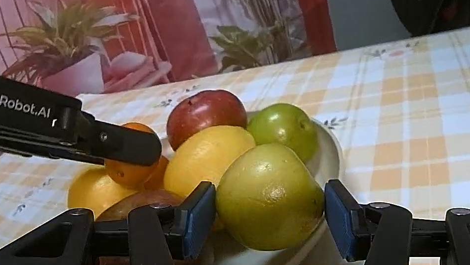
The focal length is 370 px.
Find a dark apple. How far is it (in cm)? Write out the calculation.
Location: (205, 109)
Edge pixels: (166, 127), (241, 103)
Apparent span = √((241 − 166)² + (127 − 103)²) = 79 px
Physical span ≈ 5.7 cm
Distance = focal length × physical span / apparent span = 370 × 5.7 / 79 = 26.7 cm
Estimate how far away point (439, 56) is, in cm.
34.2
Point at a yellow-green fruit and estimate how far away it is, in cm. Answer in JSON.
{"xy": [269, 199], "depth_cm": 12.1}
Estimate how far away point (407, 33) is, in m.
1.566
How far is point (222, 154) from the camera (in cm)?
19.7
